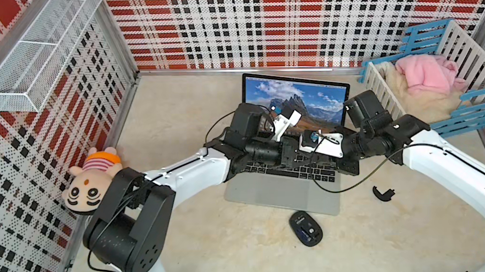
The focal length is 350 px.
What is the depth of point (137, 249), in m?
0.456
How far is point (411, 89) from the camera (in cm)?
104.3
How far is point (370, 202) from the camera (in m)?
0.934
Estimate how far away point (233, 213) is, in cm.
91.1
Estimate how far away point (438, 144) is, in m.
0.558
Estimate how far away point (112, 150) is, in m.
0.976
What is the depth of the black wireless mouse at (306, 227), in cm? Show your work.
True span ≈ 9.7 cm
Opposite edges: (291, 213), (320, 241)
Apparent span = √((320 - 291)² + (241 - 213)²) = 40 px
Depth = focal length · true span / apparent span = 350 · 9.7 / 40 = 84.9 cm
